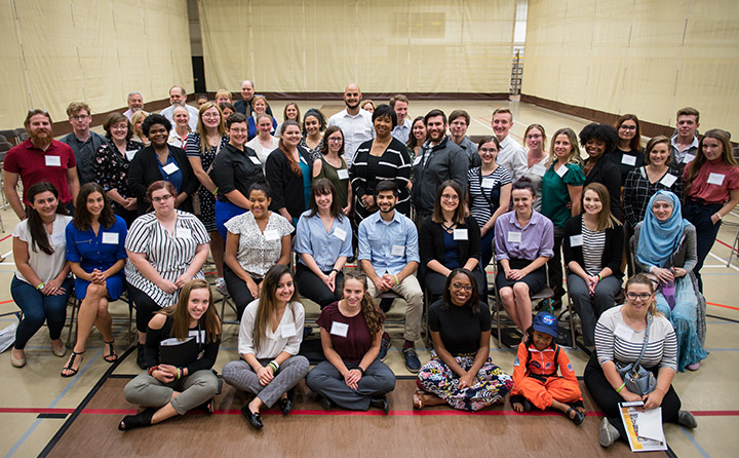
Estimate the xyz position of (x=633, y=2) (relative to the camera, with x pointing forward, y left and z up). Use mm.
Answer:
(12469, -6811, 5832)

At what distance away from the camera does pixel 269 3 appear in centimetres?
1969

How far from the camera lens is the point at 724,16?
9.05 metres

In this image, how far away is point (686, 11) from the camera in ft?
33.9

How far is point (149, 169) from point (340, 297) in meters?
2.16

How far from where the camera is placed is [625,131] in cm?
462

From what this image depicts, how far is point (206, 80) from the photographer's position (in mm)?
20938

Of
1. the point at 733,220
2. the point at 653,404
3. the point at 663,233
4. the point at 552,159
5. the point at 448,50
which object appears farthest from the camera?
the point at 448,50

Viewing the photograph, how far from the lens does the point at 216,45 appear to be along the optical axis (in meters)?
20.4

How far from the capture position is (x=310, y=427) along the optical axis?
3197 mm

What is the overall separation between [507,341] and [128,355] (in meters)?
3.20

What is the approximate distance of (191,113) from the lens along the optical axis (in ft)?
24.2

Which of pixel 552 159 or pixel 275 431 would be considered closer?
pixel 275 431

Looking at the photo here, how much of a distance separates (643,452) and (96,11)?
15.3 m

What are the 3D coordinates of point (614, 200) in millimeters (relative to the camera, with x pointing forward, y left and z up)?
(4438, -2245, 259)

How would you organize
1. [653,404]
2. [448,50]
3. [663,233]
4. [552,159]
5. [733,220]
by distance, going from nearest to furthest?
[653,404] → [663,233] → [552,159] → [733,220] → [448,50]

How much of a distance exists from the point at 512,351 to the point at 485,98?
63.1 ft

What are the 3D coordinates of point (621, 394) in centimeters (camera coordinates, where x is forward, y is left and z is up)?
(321, -167, -110)

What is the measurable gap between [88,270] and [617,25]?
14331 millimetres

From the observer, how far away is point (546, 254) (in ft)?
13.6

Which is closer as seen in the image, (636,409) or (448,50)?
(636,409)

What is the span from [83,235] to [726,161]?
217 inches
